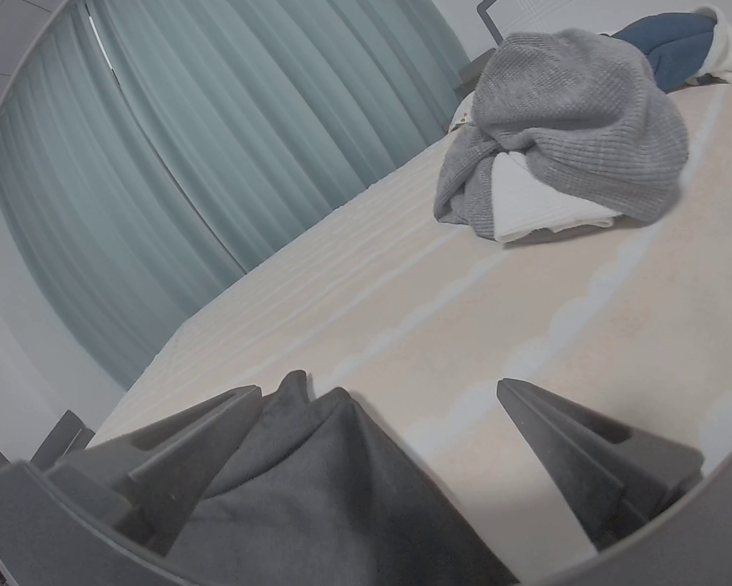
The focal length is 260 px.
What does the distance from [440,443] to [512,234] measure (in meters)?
0.13

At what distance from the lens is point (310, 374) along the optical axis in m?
0.19

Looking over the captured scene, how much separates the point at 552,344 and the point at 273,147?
134.3 centimetres

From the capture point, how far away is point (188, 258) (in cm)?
126.6

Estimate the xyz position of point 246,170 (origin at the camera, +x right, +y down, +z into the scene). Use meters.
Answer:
(-0.599, -0.591, 1.122)

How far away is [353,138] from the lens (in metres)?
1.13

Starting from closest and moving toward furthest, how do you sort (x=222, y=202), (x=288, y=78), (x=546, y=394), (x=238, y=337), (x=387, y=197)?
(x=546, y=394) < (x=238, y=337) < (x=387, y=197) < (x=288, y=78) < (x=222, y=202)

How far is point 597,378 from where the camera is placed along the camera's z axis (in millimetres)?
74

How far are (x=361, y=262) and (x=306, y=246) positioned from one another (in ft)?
1.34

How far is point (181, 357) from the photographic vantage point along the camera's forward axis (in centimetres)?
53.8

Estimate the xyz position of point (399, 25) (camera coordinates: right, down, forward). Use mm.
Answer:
(170, -1382, 917)

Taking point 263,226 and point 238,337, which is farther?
point 263,226

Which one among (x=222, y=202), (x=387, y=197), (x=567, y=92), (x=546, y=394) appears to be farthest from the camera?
(x=222, y=202)

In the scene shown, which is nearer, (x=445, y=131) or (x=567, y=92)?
(x=567, y=92)

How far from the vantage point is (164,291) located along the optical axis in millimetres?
1332

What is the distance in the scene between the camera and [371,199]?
27.11 inches

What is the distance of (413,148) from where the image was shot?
1194 mm

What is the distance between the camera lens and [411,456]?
100 millimetres

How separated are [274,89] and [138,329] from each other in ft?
5.67

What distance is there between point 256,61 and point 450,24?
106.3 cm

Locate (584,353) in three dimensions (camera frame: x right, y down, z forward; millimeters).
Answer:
(87, 27, 84)

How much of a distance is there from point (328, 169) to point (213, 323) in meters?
0.91
